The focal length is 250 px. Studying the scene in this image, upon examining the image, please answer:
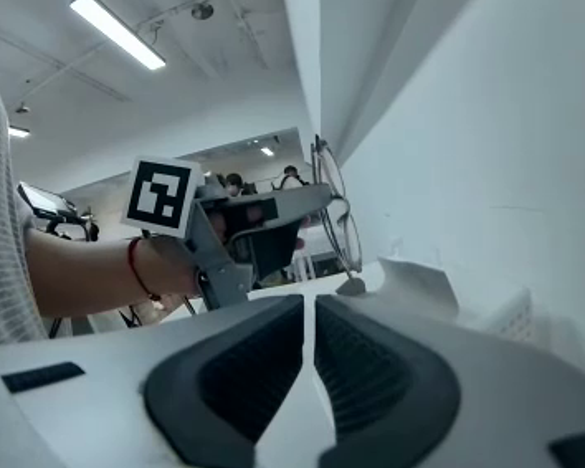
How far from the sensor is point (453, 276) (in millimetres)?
471

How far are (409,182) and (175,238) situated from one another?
0.590m

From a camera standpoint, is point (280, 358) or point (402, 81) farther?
point (402, 81)

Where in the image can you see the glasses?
(339, 192)

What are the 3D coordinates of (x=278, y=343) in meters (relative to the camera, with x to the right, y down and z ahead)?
(-0.006, 0.044, 0.099)

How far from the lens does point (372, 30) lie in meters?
0.418

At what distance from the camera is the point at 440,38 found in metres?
0.262

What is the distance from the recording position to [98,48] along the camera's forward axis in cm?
201.9

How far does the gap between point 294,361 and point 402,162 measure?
2.071ft

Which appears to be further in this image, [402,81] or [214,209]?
[402,81]

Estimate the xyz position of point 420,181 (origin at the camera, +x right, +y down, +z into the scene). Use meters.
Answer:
(0.297, -0.113, 0.528)

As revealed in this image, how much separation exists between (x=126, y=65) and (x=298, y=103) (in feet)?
8.385

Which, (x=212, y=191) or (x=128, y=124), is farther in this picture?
(x=128, y=124)

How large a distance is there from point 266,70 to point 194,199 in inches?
151.05

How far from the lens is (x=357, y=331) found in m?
0.089

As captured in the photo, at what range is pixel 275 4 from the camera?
1.987 meters

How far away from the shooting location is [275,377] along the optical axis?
0.100m

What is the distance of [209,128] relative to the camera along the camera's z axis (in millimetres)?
3359
